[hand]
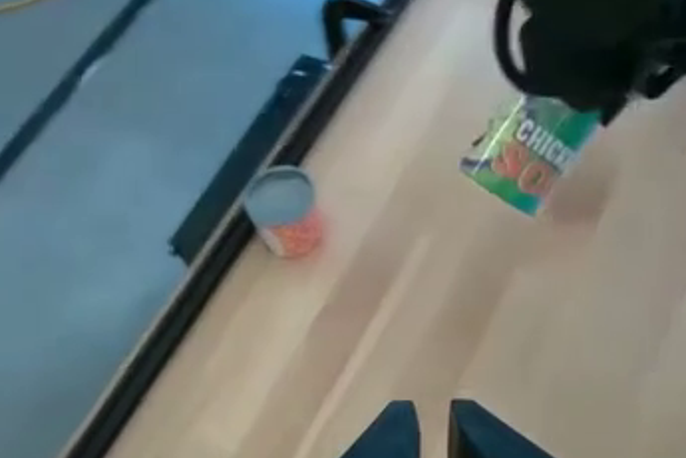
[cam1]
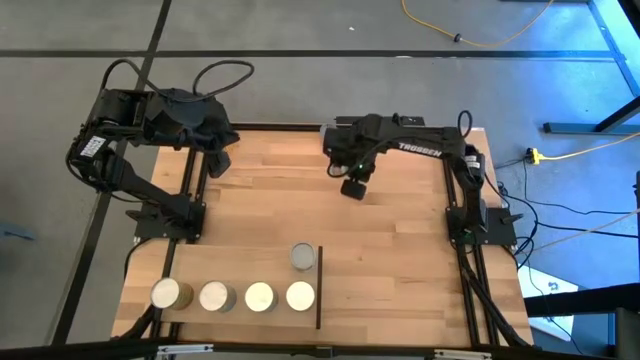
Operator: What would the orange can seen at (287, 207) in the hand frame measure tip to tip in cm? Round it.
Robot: approx. 9 centimetres
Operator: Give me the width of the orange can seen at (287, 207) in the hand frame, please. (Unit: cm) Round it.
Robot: approx. 6 centimetres
